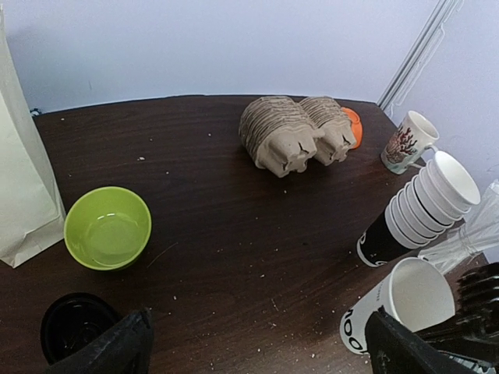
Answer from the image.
Which of left or right would make the claim 'the black lid isn't on the gripper's ___' a lie, judging by the camera view? left
Which side of the image centre is crowded by the black lid, right or left? left
